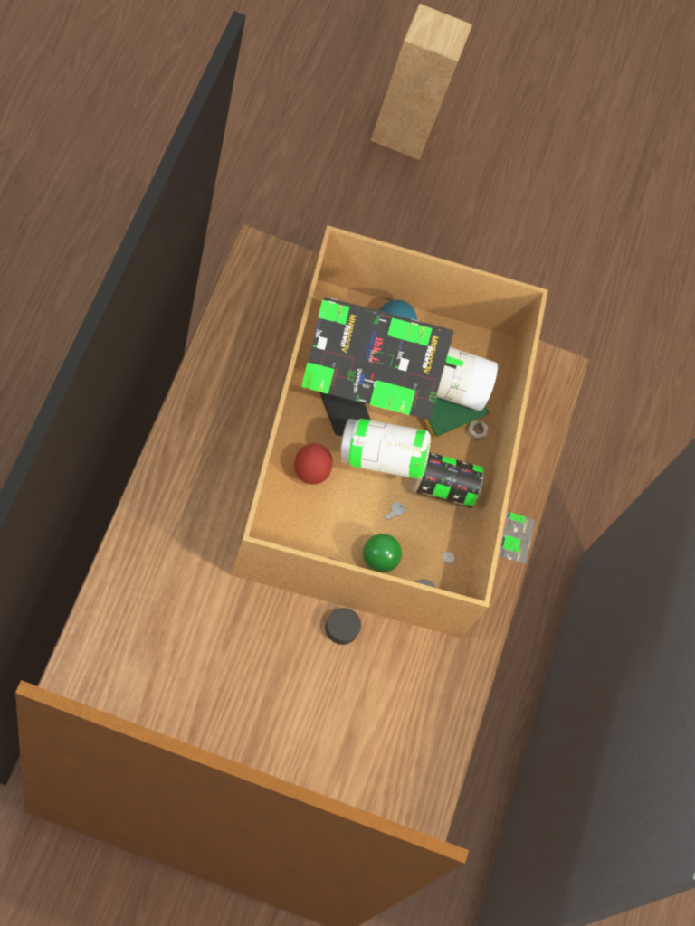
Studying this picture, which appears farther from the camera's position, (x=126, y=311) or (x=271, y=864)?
(x=271, y=864)

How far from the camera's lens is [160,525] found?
2471mm

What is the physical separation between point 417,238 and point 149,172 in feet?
2.270

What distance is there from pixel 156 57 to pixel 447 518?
184.6 centimetres

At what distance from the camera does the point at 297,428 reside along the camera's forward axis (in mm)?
2584

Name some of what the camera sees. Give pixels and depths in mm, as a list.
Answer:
- can [451, 480]: 2520 mm
- cap [343, 626]: 2436 mm

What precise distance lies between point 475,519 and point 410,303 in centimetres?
42.5

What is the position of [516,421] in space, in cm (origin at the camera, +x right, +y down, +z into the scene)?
(28.3, -6.9, 250.1)

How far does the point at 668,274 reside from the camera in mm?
3880

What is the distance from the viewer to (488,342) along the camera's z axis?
272.4cm

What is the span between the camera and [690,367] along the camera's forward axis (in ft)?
12.397

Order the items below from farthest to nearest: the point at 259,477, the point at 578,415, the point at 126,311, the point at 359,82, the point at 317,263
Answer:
the point at 359,82 → the point at 578,415 → the point at 317,263 → the point at 259,477 → the point at 126,311

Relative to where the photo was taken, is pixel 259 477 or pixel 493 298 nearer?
pixel 259 477

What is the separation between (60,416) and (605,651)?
137.3 cm

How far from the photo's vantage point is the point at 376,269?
2.638m

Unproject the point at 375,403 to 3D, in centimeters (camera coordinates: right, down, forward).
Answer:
(4.6, -9.9, 249.6)

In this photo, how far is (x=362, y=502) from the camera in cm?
255.2

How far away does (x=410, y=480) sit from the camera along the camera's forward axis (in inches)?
101.76
